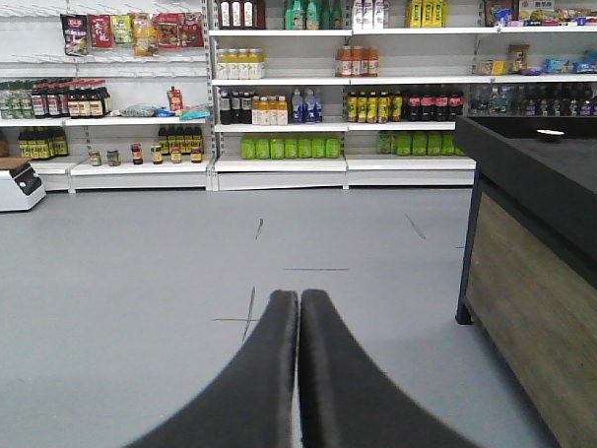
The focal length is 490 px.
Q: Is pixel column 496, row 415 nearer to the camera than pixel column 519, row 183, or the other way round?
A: pixel column 519, row 183
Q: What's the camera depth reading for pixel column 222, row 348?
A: 1.67 m
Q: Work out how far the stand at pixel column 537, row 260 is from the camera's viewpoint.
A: 1.23 m
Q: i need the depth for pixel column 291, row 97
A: 3.32 m
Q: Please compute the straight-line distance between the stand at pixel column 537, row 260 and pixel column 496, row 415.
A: 0.47 m
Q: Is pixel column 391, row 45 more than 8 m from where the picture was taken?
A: no
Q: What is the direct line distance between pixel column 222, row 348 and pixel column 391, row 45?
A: 2.44 m
